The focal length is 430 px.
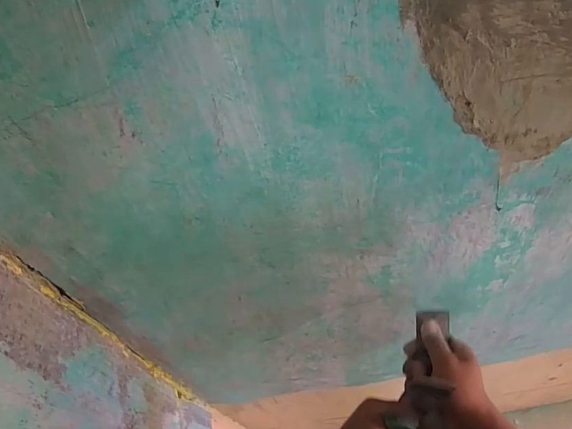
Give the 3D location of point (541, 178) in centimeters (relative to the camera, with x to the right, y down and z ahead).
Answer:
(21.9, -4.2, 32.4)

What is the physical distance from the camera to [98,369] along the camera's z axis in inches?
18.66

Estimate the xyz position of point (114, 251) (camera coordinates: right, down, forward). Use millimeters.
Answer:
(-166, 30, 388)

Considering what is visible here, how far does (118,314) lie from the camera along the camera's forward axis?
1.555ft

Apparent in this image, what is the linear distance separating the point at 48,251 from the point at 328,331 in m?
0.370

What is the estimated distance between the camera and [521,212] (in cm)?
36.3

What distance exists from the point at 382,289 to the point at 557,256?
0.714 ft

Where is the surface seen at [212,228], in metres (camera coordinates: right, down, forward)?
(-0.065, 0.011, 0.372)

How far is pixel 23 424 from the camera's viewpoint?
1.062ft

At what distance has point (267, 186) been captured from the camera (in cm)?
33.6

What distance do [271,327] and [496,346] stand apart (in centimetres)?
39.8

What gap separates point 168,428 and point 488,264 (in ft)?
1.802

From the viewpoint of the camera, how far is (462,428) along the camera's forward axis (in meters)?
0.352

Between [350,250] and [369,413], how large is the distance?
16.6 centimetres

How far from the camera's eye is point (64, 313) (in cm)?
43.4

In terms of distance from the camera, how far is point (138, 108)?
0.882 feet

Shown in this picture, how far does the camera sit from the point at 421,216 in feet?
1.218
